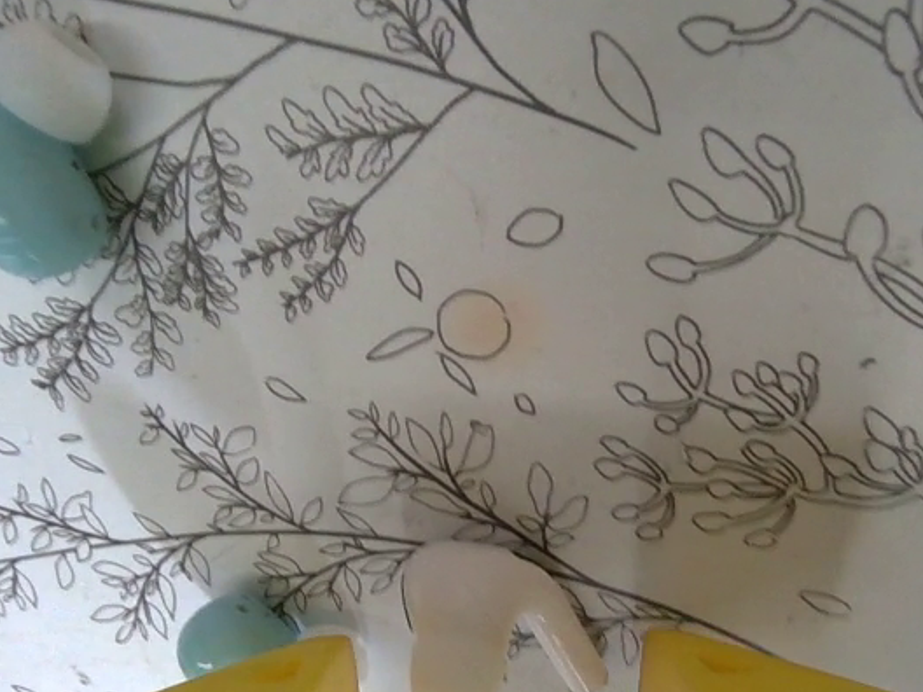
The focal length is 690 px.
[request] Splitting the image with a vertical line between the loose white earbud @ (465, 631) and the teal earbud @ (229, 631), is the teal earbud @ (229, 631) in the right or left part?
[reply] Left
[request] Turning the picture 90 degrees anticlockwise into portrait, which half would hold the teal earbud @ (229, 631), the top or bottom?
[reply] Bottom
